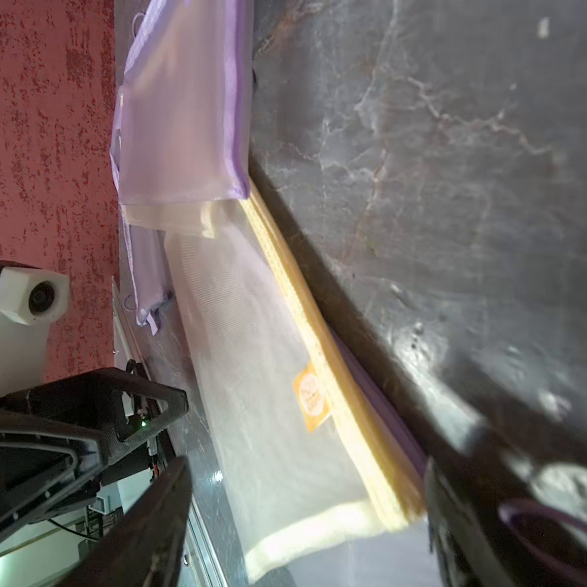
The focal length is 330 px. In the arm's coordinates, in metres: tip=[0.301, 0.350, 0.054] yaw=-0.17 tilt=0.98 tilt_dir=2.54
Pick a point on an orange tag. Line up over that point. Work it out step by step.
Orange tag: pixel (312, 401)
Where the gripper would land: (361, 450)
Gap right in the image ~ -0.035 m
Gap up in the image ~ 0.001 m
Image right, in the arm's axes = (cos(yaw), sin(yaw)) = (cos(-0.17), sin(-0.17)) = (0.986, -0.169)
Image up, in the arm's axes = (-sin(yaw), cos(yaw)) = (0.169, 0.986)
Move = gap right * image right + gap up * image up = -0.035 * (0.986, -0.169) + 0.001 * (0.169, 0.986) = (-0.034, 0.007) m
Target = tip + move = (0.301, 0.350) + (-0.034, 0.007) = (0.267, 0.357) m
Distance to move = sqrt((-0.034)**2 + 0.007**2) = 0.035 m
Already lined up (within 0.02 m)? 0.035 >= 0.02, so no
